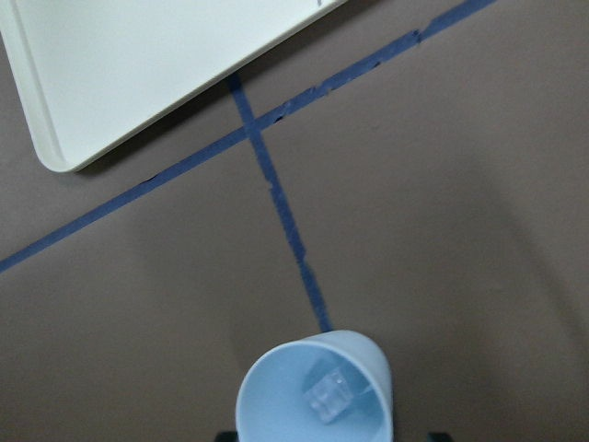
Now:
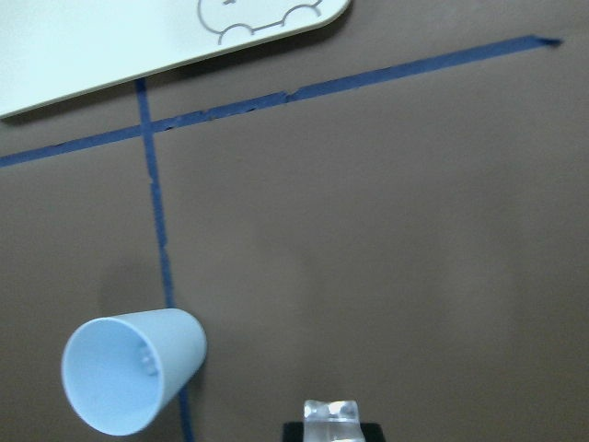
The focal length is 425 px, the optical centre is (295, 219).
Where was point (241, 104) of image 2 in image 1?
[361, 64]
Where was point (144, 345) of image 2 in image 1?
[313, 387]
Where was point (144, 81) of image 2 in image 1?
[237, 76]
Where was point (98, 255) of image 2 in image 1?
[224, 291]
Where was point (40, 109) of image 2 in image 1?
[123, 145]
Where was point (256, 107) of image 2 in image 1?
[381, 61]
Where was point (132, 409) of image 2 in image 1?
out of view
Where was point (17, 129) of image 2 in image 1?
[99, 177]
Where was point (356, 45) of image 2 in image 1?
out of view
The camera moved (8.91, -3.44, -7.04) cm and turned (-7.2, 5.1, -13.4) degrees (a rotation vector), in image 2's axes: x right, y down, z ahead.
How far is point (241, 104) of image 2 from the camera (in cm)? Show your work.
Match in image 1: (361, 64)
Lens distortion: small
With the camera's turn undone = (361, 64) rotated by (7.2, -5.1, 13.4) degrees = (367, 20)
Disparity in x = 367 − 241 = 126 px
Pixels from centre = 367 − 295 = 72 px
Depth = (focal length × move right − pixels from centre × move ahead) / disparity = (425 × 8.91 − 72 × (-7.04)) / 126 = (3786.75 − (-506.88)) / 126 = 4293.63 / 126 = 34.1 cm
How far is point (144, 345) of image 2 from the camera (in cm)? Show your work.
Match in image 1: (313, 387)
Lens distortion: small
With the camera's turn undone = (313, 387) rotated by (7.2, -5.1, 13.4) degrees = (244, 324)
Disparity in x = 244 − 144 = 100 px
Pixels from centre = 244 − 295 = -51 px
Depth = (focal length × move right − pixels from centre × move ahead) / disparity = (425 × 8.91 − (-51) × (-7.04)) / 100 = (3786.75 − 359.04) / 100 = 3427.71 / 100 = 34.3 cm
